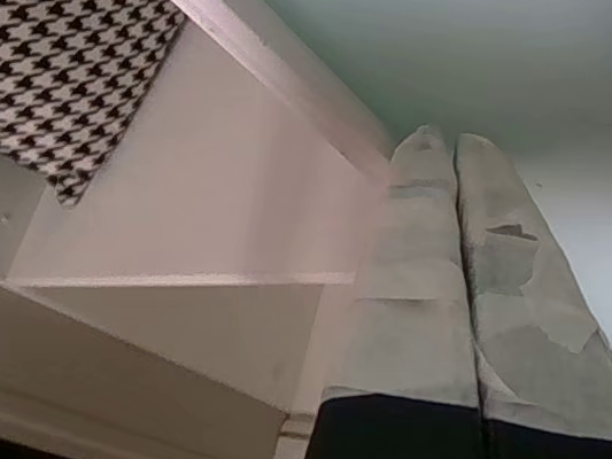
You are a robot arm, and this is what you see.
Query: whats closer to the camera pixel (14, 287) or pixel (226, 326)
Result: pixel (14, 287)
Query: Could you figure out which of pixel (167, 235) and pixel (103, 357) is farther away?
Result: pixel (103, 357)
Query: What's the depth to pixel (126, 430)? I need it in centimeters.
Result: 84
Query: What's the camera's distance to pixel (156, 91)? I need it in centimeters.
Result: 73
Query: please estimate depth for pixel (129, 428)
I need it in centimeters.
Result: 85
